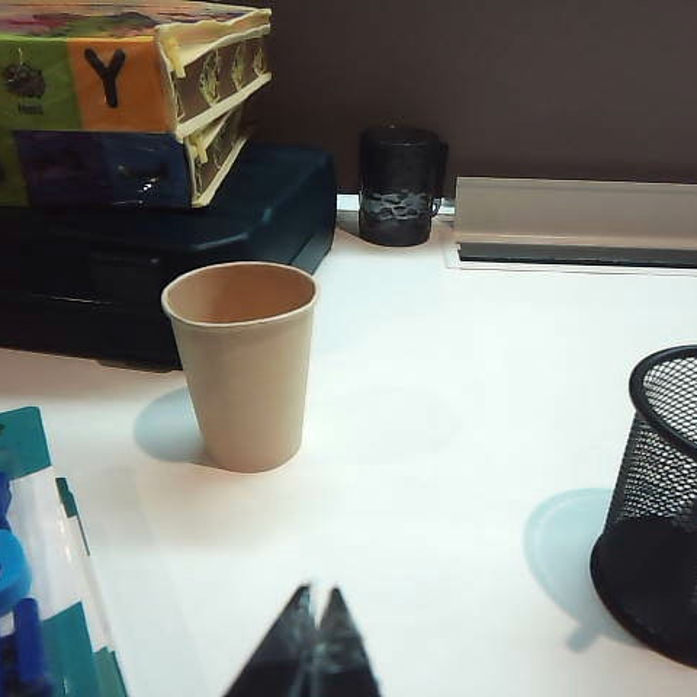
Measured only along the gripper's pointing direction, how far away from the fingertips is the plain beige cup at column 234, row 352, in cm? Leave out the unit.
20.0
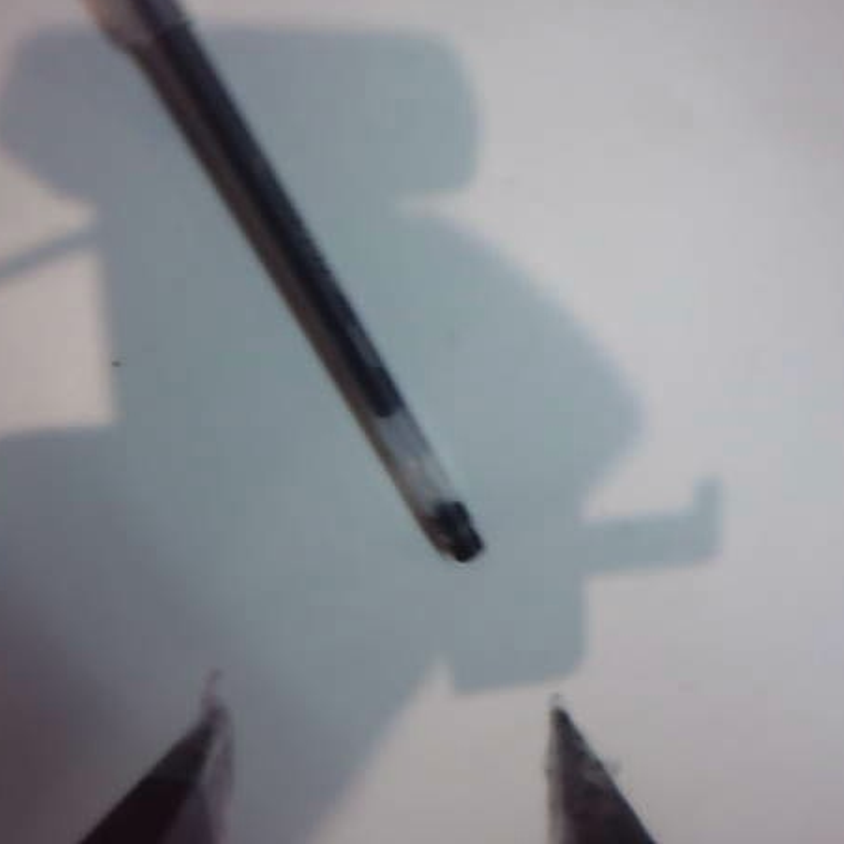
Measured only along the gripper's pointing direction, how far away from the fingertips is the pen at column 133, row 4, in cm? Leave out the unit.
10.1
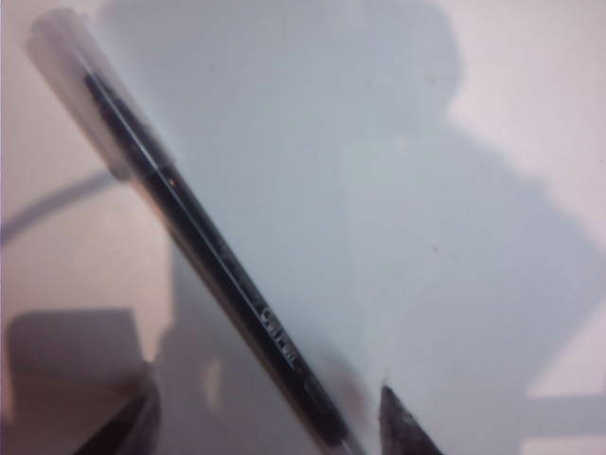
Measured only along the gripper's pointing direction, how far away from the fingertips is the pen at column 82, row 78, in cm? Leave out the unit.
3.5
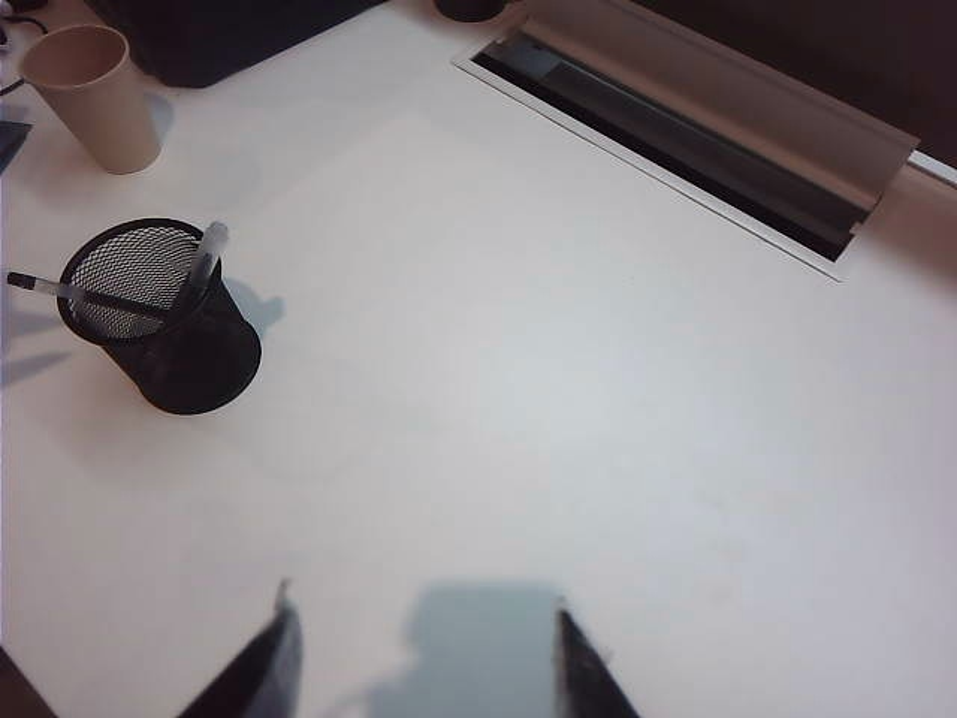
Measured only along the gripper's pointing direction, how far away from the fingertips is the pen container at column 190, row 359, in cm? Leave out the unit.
28.0
